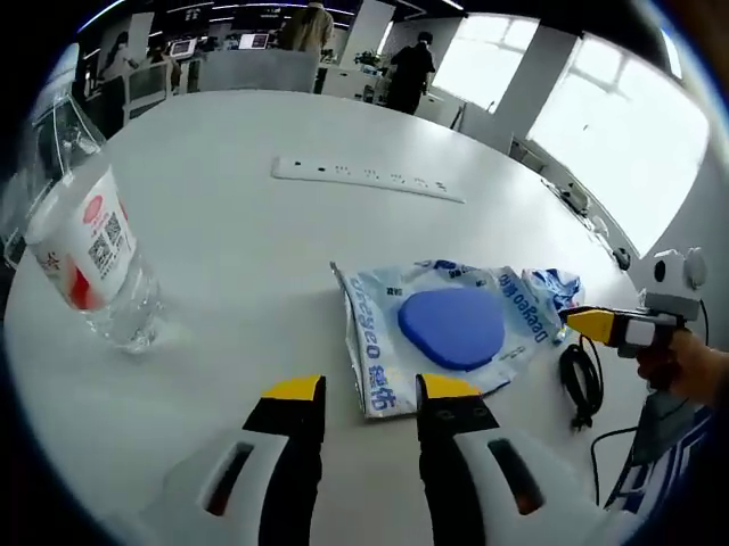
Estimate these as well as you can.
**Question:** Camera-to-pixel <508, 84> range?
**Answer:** around 1.936 m

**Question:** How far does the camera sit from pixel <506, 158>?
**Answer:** around 0.905 m

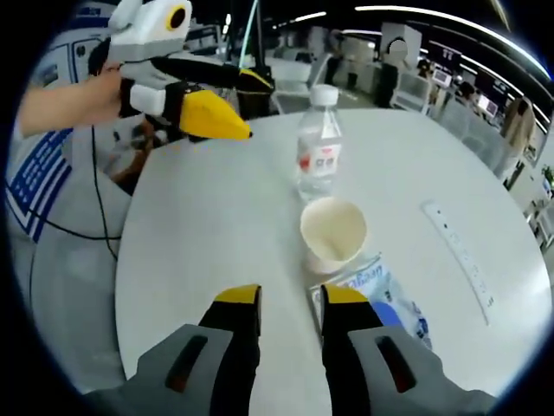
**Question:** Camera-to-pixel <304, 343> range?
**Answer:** around 0.157 m

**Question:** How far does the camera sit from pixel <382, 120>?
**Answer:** around 0.536 m

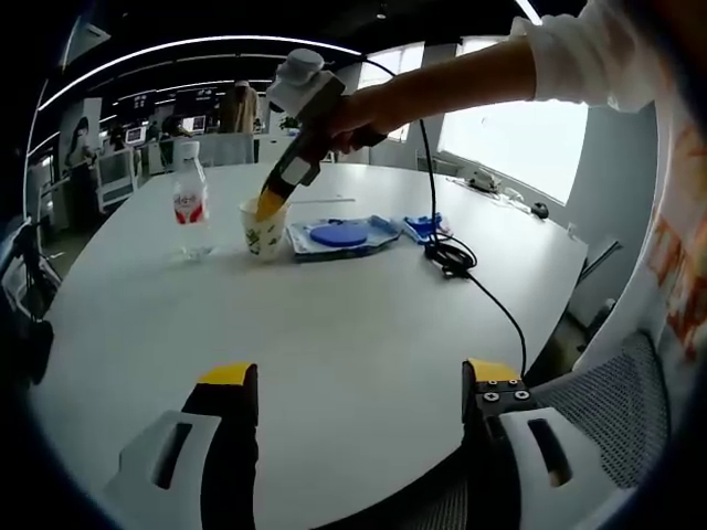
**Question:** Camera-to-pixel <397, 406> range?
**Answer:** around 0.174 m

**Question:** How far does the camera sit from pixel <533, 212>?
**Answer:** around 1.245 m

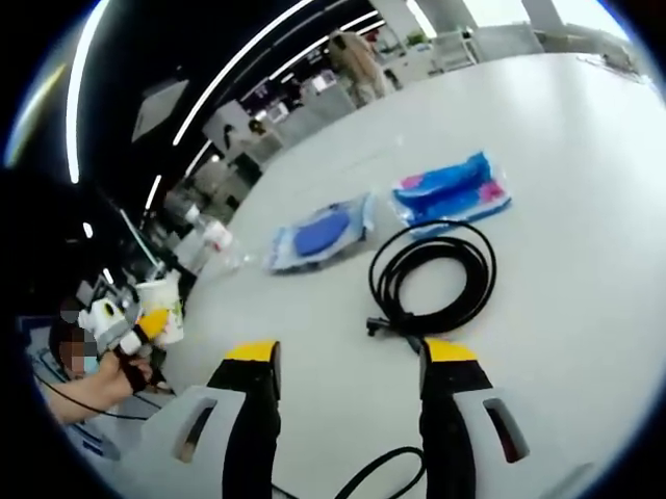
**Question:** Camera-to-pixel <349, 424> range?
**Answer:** around 0.143 m

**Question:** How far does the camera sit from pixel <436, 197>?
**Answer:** around 0.239 m

